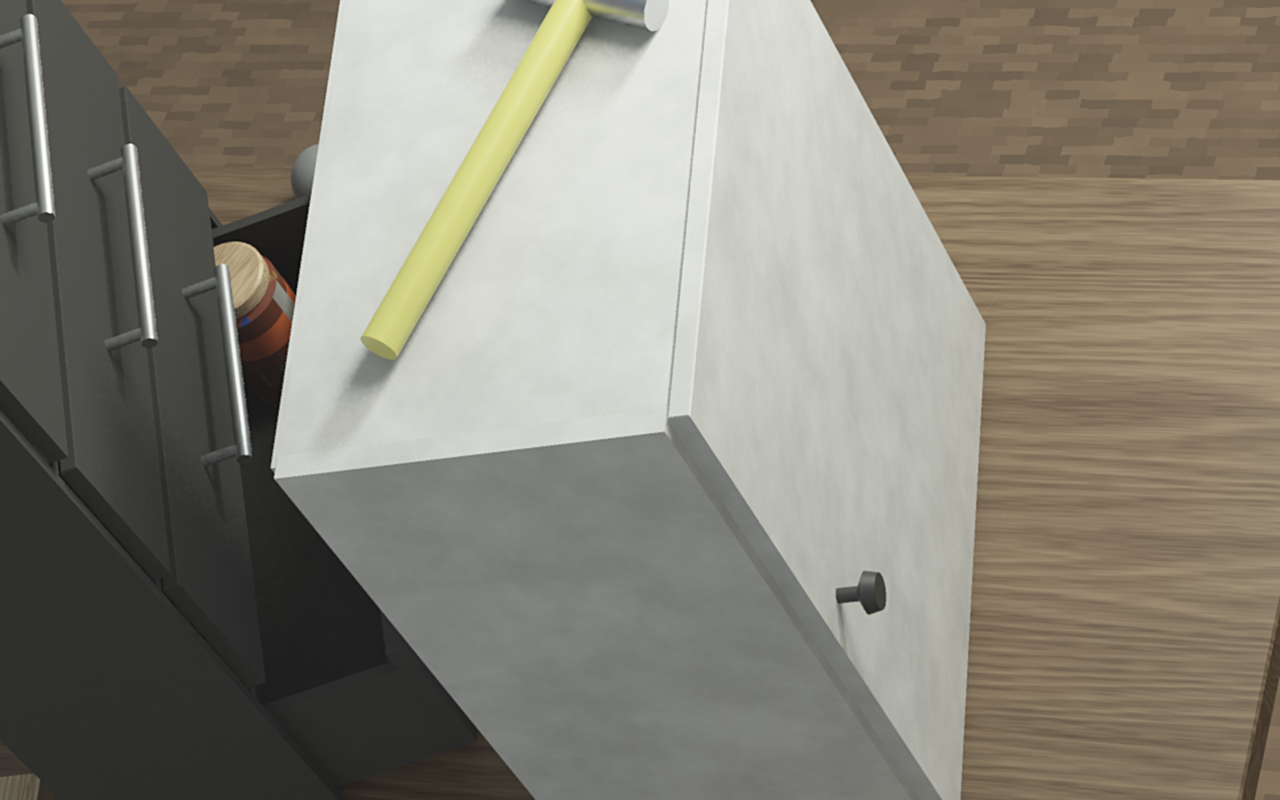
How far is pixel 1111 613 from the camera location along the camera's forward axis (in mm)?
3076

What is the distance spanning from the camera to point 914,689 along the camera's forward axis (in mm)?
2968

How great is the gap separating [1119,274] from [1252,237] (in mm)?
97

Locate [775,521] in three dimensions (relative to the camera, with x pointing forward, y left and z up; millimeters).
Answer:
(2739, -82, -73)

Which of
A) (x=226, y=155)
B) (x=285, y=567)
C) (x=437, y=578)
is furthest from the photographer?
(x=226, y=155)

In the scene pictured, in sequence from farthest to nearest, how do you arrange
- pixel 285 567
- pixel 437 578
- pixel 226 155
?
1. pixel 226 155
2. pixel 285 567
3. pixel 437 578

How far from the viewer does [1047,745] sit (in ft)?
9.972

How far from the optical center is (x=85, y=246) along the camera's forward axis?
119.36 inches

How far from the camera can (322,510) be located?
2725mm

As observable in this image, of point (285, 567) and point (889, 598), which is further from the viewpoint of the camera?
point (285, 567)

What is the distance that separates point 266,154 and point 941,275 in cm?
182.4

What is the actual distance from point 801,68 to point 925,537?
0.344 m

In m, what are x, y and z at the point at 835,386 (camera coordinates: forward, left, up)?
(2.883, -0.124, 0.009)

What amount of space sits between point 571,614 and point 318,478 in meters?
0.206

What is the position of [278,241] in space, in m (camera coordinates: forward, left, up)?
(3.392, 0.270, 0.118)

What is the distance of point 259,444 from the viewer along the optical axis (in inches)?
133.97

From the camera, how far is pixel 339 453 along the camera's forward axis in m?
2.690

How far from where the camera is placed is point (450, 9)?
9.341 ft

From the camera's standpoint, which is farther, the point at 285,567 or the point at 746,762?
the point at 285,567

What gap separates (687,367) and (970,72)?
1.990 meters

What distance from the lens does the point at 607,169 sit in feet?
8.967

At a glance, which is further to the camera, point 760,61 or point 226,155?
point 226,155

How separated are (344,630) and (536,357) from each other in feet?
2.146
